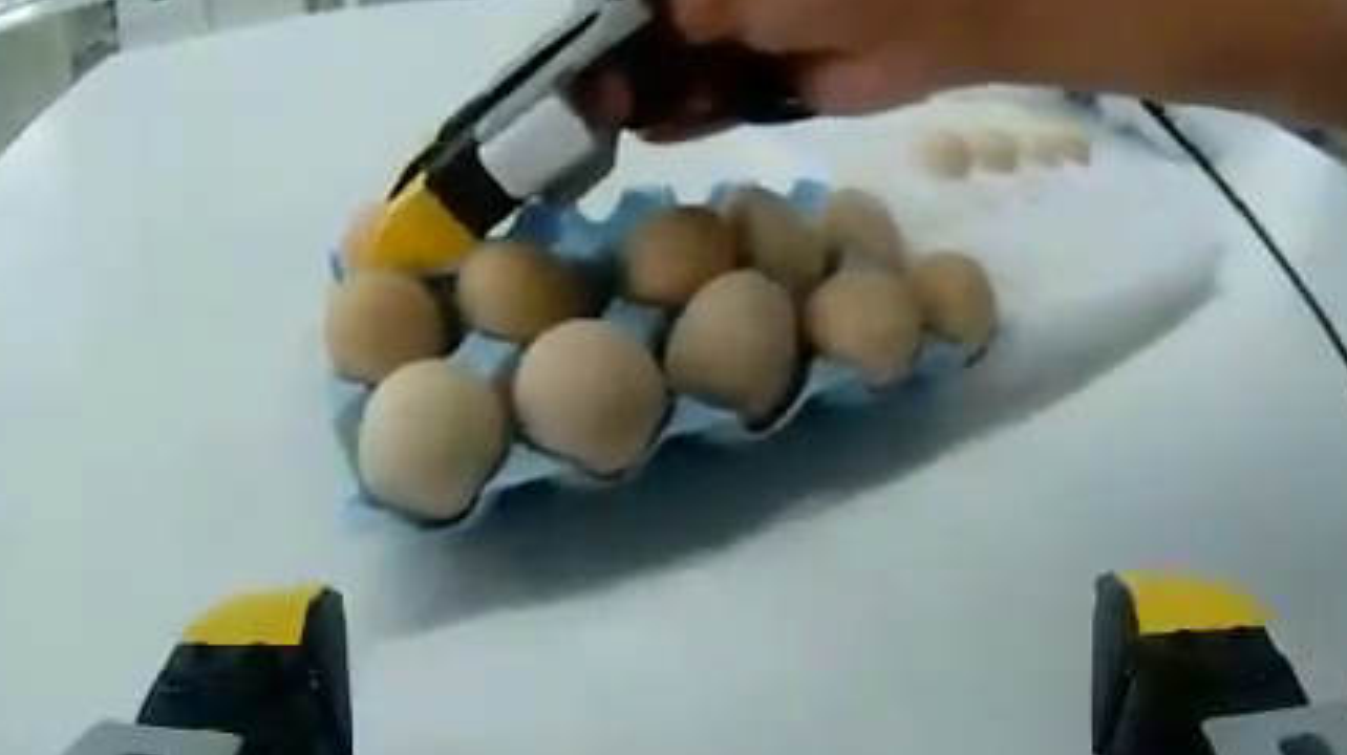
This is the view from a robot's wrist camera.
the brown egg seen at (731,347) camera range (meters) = 0.194
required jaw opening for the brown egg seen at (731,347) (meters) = 0.038
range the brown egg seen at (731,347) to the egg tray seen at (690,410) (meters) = 0.023
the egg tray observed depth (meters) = 0.183
